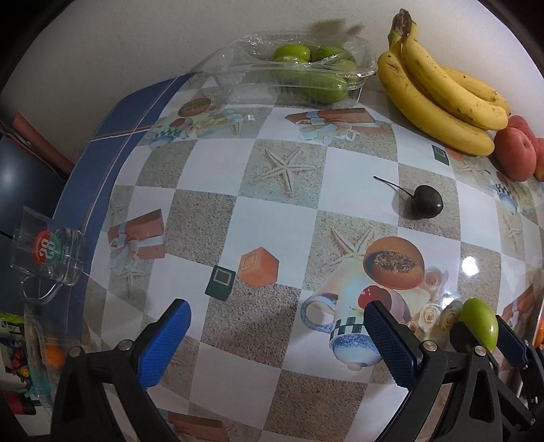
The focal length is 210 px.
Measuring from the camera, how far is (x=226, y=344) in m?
0.14

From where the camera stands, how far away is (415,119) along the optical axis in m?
0.15

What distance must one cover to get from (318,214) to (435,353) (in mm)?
121

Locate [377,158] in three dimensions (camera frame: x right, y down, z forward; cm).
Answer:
(8.9, -7.1, 15.7)

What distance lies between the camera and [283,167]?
167 mm

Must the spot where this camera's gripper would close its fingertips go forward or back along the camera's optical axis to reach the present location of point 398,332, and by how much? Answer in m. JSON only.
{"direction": "back", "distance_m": 0.057}

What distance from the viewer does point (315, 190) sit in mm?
158

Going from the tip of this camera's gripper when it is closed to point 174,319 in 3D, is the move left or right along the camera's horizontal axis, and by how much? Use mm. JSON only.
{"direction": "left", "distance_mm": 49}

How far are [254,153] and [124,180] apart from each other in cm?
16.7

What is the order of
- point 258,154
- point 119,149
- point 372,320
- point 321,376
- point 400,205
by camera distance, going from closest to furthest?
1. point 372,320
2. point 321,376
3. point 400,205
4. point 258,154
5. point 119,149

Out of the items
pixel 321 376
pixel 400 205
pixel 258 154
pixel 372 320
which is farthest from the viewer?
pixel 258 154

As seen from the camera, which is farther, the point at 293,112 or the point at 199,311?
the point at 293,112

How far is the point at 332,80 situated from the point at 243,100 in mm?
111

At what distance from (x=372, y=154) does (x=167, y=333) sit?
196mm

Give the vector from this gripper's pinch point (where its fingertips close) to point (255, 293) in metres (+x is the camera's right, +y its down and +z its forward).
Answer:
(-0.014, 0.004, 0.015)

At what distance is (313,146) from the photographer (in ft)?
0.56

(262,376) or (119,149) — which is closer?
(262,376)

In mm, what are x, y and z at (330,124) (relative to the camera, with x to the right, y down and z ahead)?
(54, -112, 176)

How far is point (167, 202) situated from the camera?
0.585 ft

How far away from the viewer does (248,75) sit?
0.555 ft

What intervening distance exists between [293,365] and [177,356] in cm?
9.5

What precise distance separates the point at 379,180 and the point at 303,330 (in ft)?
0.43

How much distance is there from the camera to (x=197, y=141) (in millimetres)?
193

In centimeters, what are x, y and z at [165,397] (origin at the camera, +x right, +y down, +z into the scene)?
(-10.0, 14.4, 12.8)

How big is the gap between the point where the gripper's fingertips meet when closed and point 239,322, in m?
0.04

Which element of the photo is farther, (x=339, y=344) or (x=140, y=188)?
(x=140, y=188)

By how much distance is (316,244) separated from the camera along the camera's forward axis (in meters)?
0.15
